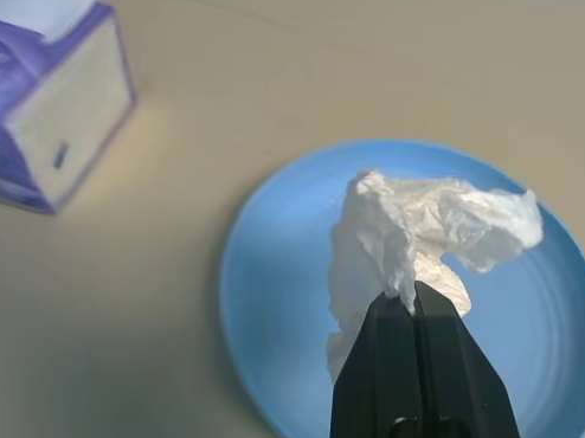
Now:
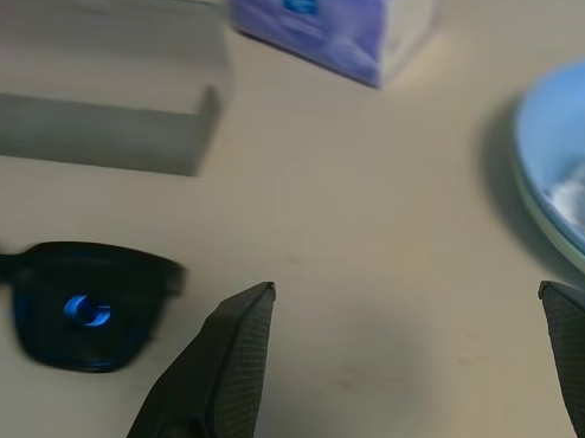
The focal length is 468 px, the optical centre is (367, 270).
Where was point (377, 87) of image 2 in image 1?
[47, 212]
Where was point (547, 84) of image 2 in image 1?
[263, 199]
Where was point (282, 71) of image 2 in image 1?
out of view
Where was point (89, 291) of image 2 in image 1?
out of view
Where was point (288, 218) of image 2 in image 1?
out of view
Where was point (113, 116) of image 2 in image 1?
out of view
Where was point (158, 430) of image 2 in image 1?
on the gripper
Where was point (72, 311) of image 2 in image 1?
out of view
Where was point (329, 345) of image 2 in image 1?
out of view
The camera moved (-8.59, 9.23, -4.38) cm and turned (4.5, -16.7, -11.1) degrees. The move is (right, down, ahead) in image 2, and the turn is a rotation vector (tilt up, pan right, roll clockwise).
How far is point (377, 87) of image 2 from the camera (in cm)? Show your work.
Same point in image 1: (47, 212)
Lens distortion: small
Without the rotation = (47, 212) rotated by (-4.5, 16.7, 11.1) degrees = (230, 214)
Parallax in x = 230 - 377 = -147 px
Pixels from centre = 230 - 367 = -137 px
Depth = (focal length · move right - pixels from centre · move ahead) / parallax = (468 · (-8.59) - (-137) · (-4.38)) / (-147) = (-4020.12 - 600.06) / (-147) = -4620.18 / (-147) = 31.4 cm
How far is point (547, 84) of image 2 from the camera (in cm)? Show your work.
Same point in image 1: (263, 199)
Lens distortion: small
Without the rotation = (263, 199) rotated by (-4.5, 16.7, 11.1) degrees = (412, 232)
Parallax in y = 232 - 84 = 148 px
Pixels from centre = 232 - 270 = -38 px
Depth = (focal length · move down - pixels from centre · move ahead) / parallax = (468 · 9.23 - (-38) · (-4.38)) / 148 = (4319.64 - 166.44) / 148 = 4153.2 / 148 = 28.1 cm
